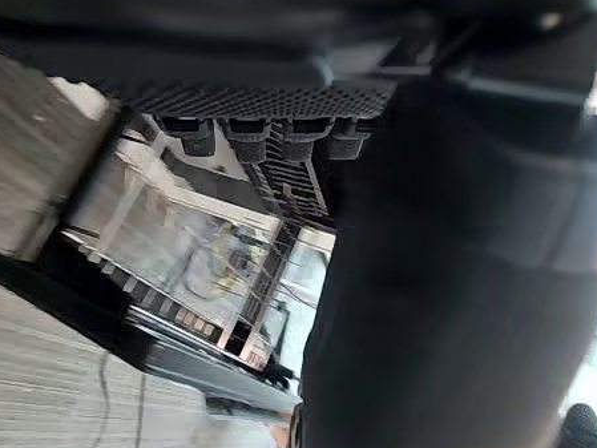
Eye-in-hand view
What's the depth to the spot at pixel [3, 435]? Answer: 80.1 cm
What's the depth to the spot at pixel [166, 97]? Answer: 7.2 cm
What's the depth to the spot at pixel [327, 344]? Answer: 6.9 cm
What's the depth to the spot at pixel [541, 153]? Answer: 4.6 cm
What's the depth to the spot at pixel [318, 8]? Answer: 4.8 cm
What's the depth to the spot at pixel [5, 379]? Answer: 77.5 cm
